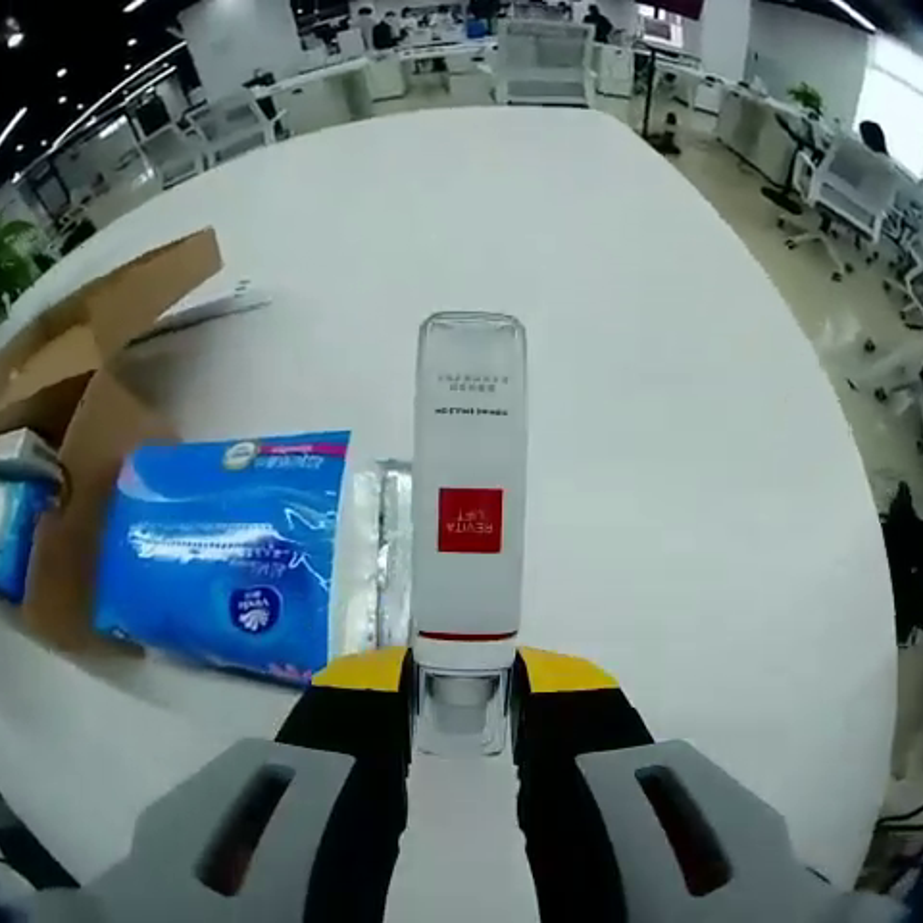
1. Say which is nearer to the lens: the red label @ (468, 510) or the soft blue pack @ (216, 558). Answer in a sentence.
Comparing the red label @ (468, 510) and the soft blue pack @ (216, 558), the smaller distance from the camera belongs to the red label.
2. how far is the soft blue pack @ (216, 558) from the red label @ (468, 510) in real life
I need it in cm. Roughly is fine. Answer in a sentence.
The direct distance between the red label @ (468, 510) and the soft blue pack @ (216, 558) works out to 10 cm.
